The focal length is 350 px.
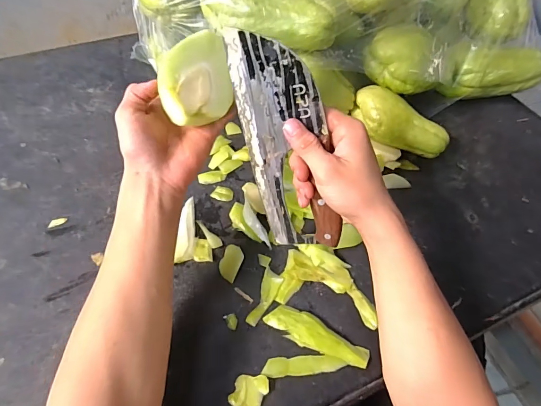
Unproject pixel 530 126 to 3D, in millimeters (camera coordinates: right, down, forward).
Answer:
(435, -128, 587)

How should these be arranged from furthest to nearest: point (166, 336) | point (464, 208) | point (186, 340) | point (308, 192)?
1. point (464, 208)
2. point (186, 340)
3. point (308, 192)
4. point (166, 336)

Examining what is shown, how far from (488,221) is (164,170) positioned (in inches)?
16.52

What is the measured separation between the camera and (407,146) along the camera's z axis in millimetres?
508

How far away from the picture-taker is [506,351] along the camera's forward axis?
3.138 feet

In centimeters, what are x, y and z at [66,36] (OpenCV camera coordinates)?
(-73.4, -59.8, 126.2)

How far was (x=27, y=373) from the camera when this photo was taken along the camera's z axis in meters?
0.35

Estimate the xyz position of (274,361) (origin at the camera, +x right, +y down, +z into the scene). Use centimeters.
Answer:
(0.4, 16.5, 36.4)

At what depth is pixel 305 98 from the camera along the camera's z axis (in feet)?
1.02

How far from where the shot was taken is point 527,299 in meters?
0.41

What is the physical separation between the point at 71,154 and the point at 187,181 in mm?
290

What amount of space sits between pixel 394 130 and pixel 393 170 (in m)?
0.06

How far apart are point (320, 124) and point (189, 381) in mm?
286

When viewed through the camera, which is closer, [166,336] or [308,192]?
[166,336]

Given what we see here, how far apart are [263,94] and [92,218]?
0.966 ft

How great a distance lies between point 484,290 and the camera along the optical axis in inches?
16.17

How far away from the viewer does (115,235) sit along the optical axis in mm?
322

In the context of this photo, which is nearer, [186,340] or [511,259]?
[186,340]

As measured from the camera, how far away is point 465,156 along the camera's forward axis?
0.54m

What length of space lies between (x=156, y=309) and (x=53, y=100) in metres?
0.47

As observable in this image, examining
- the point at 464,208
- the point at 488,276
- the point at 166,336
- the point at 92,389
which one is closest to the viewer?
the point at 92,389

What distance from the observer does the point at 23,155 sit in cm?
52.4
